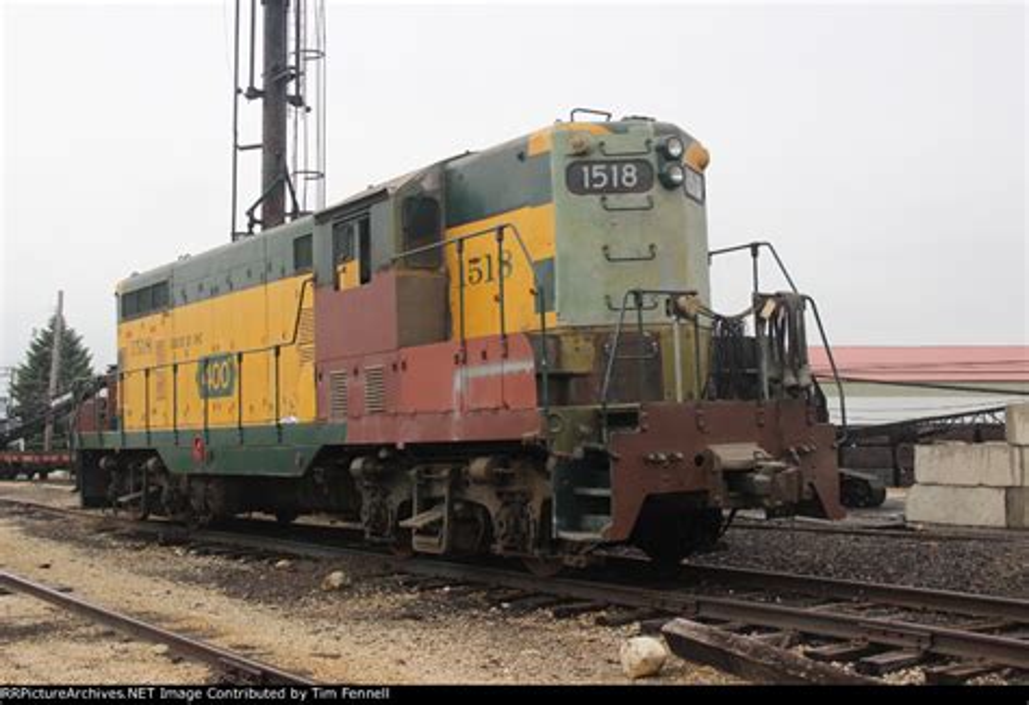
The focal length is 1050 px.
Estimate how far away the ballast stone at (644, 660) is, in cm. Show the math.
Opposite edges: (620, 654), (669, 654)
Actual span ≈ 25.4 cm
Apparent span = 669 - 620 = 49 px
Distance from the camera = focal length × actual span / apparent span = 1050 × 25.4 / 49 = 544.3 cm
